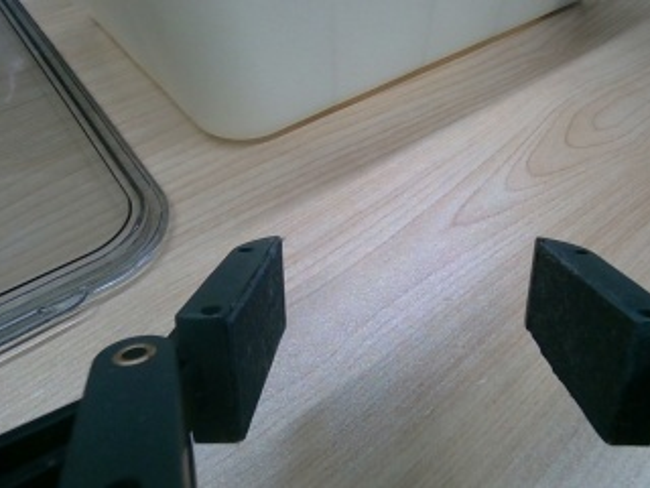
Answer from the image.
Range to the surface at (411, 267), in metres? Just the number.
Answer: 0.149
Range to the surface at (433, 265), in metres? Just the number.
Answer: 0.149
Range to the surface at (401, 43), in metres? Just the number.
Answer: 0.202
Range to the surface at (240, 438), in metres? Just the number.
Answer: 0.074
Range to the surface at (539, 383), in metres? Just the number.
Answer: 0.120
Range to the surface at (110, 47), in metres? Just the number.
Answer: 0.252
